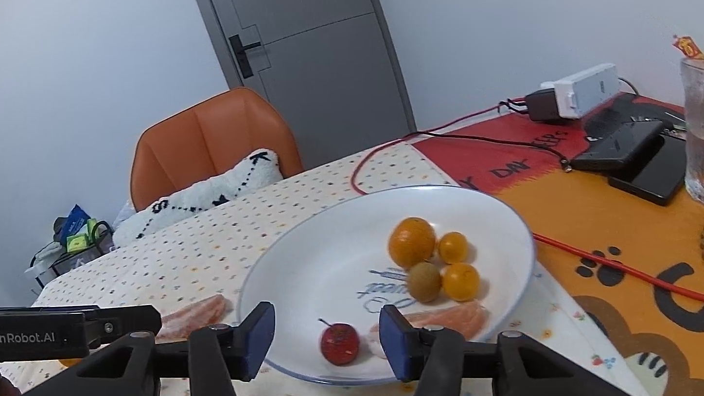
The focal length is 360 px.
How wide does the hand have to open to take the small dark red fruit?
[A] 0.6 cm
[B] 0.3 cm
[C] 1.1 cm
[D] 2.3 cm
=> D
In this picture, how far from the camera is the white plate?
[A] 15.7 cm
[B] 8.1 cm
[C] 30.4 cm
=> C
